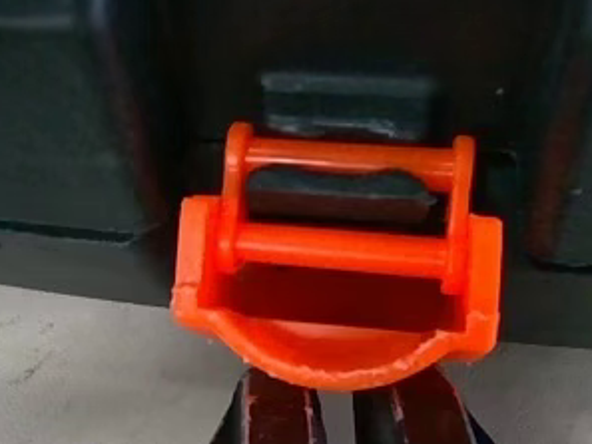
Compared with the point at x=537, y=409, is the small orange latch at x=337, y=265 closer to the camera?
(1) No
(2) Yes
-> (2) Yes
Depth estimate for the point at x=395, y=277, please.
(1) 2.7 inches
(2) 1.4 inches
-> (1) 2.7 inches
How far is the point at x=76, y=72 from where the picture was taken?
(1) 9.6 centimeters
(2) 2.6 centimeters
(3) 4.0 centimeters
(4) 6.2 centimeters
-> (4) 6.2 centimeters
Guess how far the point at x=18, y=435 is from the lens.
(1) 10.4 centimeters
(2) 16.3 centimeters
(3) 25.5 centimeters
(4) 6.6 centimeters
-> (1) 10.4 centimeters
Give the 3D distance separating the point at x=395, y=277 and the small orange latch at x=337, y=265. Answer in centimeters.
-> 0.5 centimeters
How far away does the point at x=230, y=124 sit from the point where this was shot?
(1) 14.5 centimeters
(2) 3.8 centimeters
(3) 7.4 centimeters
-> (3) 7.4 centimeters
